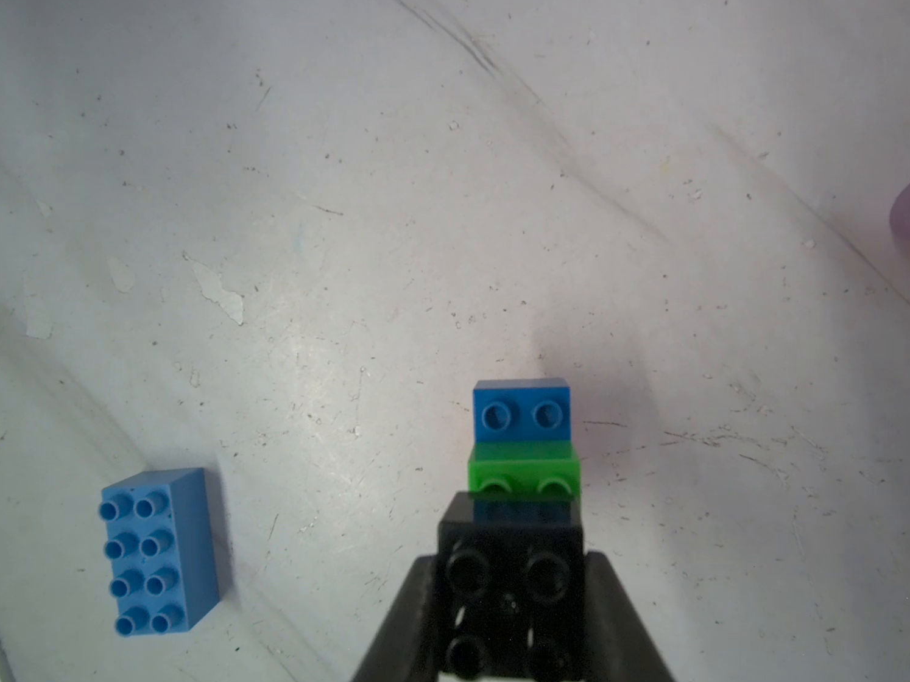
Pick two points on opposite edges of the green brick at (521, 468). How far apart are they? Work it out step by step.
True span ≈ 3.1 cm
Edges: (468, 468), (580, 468)
Apparent span = 580 − 468 = 112 px
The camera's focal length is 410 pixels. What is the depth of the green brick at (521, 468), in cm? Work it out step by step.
Distance from the camera = focal length × true span / apparent span = 410 × 3.1 / 112 = 11.3 cm
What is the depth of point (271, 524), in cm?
19.9
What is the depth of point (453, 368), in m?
0.191
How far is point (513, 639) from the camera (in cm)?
8.5
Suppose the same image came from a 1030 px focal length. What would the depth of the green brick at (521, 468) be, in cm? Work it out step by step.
Distance from the camera = focal length × true span / apparent span = 1030 × 3.1 / 112 = 28.5 cm
